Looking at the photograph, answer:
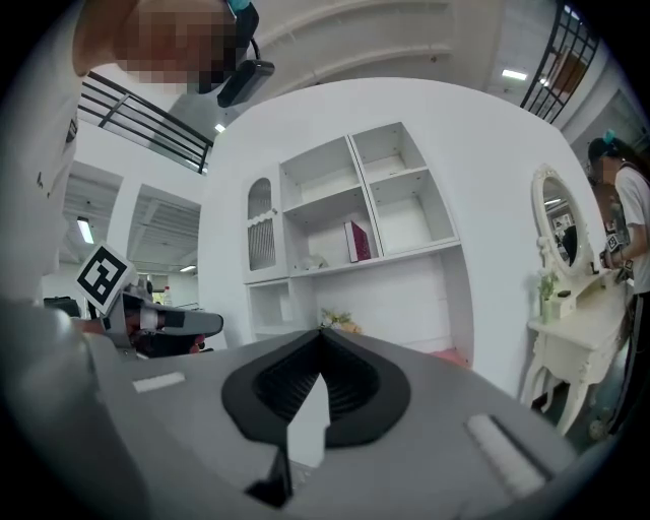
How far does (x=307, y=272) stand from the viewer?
656mm

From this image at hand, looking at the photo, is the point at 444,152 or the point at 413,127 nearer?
the point at 444,152

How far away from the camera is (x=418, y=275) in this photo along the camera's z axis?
2.280 ft

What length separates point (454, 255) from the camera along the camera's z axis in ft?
1.671

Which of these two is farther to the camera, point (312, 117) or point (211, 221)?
point (211, 221)

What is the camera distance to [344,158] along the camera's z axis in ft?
2.675

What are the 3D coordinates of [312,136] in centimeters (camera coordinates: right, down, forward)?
(-8.5, -91.5, 99.9)

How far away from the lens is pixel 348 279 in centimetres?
82.7

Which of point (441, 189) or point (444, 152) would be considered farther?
point (444, 152)

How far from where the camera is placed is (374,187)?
619 millimetres

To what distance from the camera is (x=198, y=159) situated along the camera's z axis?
1.746 meters

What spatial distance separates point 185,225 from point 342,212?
2.598 meters

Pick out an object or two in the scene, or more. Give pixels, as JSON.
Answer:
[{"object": "oval mirror", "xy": [559, 217]}]

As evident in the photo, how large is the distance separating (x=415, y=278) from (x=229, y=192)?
5.611 feet

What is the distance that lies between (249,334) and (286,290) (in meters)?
0.516

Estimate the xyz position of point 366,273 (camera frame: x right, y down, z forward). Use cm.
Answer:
(22.7, 9.2, 79.7)

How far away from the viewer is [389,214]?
2.552 ft

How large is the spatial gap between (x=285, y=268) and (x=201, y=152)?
2683 millimetres
